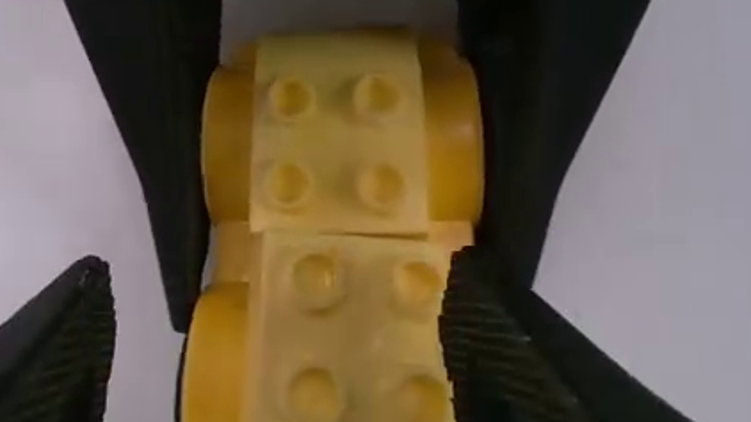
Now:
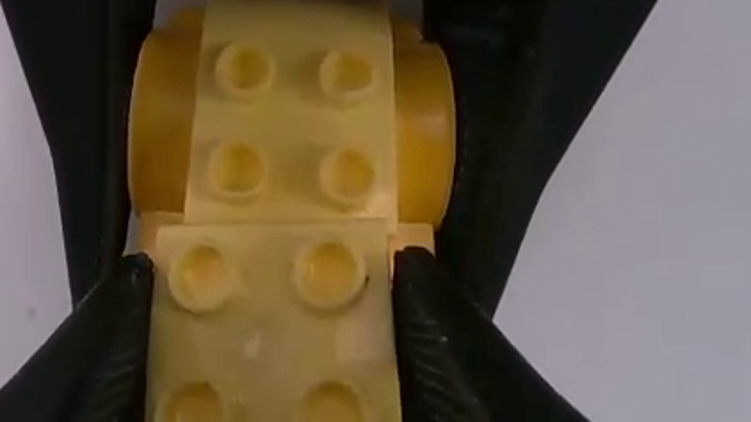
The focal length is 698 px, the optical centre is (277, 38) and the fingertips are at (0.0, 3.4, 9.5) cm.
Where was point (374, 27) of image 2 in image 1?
[401, 53]
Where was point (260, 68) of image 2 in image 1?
[303, 97]
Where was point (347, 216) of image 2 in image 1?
[385, 220]
